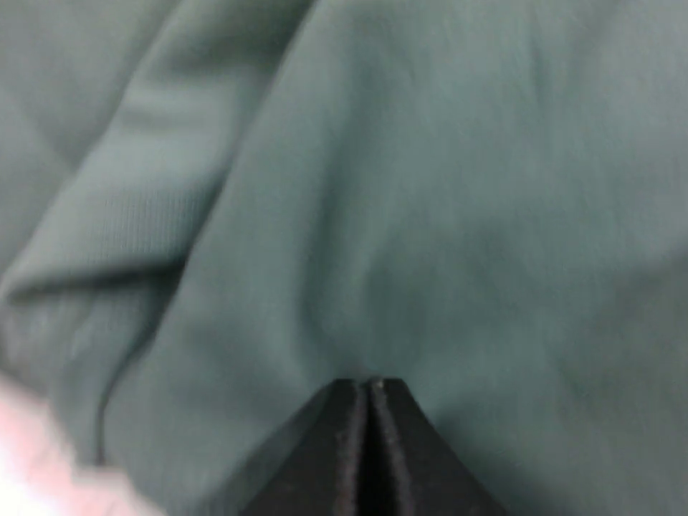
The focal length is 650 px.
(1) Estimate depth: the surface at <147, 183>. (in centimetres) Round it. Just the number.
Solution: 11
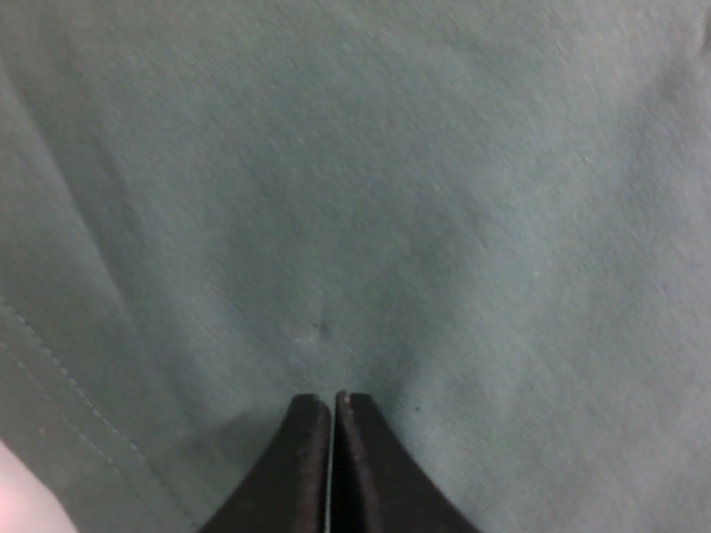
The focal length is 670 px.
(2) Estimate depth: the surface at <608, 511>. (in centimetres) Round it. Just the number.
Solution: 13
